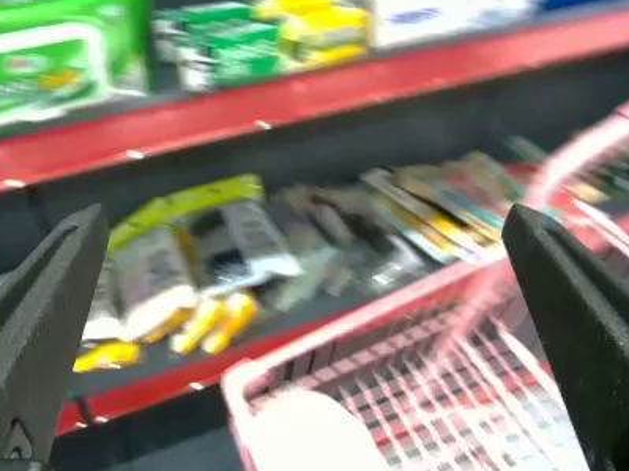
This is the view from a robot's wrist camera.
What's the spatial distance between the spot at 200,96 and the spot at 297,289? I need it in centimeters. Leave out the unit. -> 38.6
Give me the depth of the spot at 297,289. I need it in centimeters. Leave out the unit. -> 79.0
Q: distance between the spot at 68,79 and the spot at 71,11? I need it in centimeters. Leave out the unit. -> 5.4
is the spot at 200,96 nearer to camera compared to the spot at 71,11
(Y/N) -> N
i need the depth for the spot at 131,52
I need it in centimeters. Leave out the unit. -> 44.0
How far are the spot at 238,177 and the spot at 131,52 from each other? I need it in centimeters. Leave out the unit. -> 45.8
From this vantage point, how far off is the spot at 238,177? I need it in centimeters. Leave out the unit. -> 89.4
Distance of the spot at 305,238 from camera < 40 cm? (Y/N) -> N
